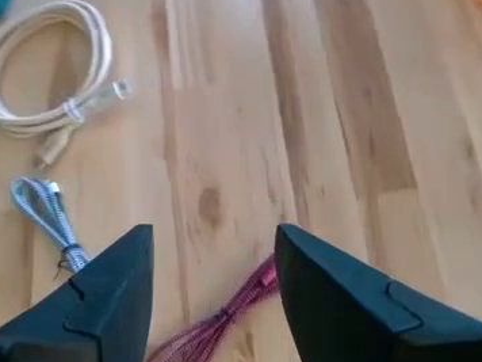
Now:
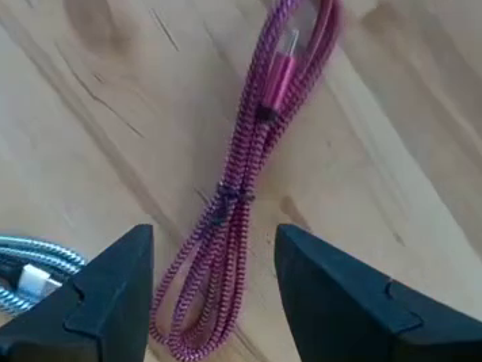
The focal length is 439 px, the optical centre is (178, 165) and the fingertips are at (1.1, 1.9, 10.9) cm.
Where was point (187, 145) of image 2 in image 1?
[217, 281]
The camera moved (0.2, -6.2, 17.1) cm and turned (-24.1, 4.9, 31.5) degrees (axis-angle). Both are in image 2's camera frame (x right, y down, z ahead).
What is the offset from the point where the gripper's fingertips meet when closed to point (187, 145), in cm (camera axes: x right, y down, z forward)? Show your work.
Match in image 1: (217, 281)
Lens distortion: small
Without the rotation = (217, 281) rotated by (24.1, -4.9, -31.5) degrees = (185, 75)
Shift in y = 75 - 145 = -70 px
Pixels from centre = 75 - 165 = -90 px
Depth = (focal length * move down - pixels from centre * move ahead) / shift = (439 * (-6.2) - (-90) * 17.1) / (-70) = (-2721.8 - (-1539)) / (-70) = -1182.8 / (-70) = 16.9 cm
Right of the camera = (x - centre x) * depth / focal length = (187 - 178) * 16.9 / 439 = 0.3 cm
Down from the camera = (y - centre y) * depth / focal length = (145 - 165) * 16.9 / 439 = -0.8 cm
Offset = (right, down, depth) - fingertips = (0.3, -0.8, 16.9) - (1.1, 1.9, 10.9) = (-0.8, -2.7, 6.0) cm
Between the fingers? no
